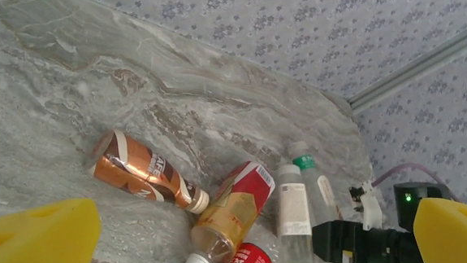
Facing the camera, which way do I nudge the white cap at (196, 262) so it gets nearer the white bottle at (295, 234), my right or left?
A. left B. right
A
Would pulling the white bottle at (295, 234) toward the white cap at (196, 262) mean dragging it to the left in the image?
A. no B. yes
B
